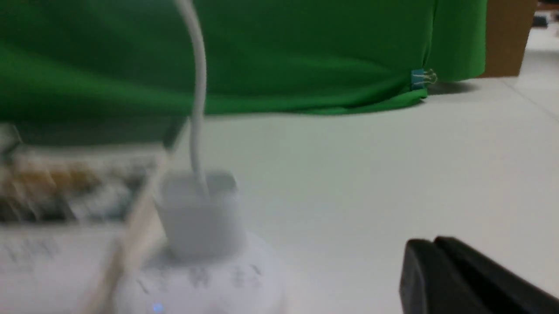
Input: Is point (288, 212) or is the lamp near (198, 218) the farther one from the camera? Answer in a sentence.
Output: Between the lamp near (198, 218) and point (288, 212), the one that lies farther from the camera is point (288, 212).
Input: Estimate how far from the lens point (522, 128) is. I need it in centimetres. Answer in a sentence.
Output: Point (522, 128) has a depth from the camera of 53.4 cm.
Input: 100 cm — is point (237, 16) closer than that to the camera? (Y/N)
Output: Y
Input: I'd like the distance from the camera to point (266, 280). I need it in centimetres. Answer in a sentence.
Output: The camera sees point (266, 280) at a depth of 31.3 cm.
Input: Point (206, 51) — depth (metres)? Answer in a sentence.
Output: The z-distance from the camera to point (206, 51) is 0.589 m.
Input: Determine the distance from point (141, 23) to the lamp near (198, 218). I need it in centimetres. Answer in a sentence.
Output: As the crow flies, point (141, 23) to the lamp near (198, 218) is 37.6 cm.
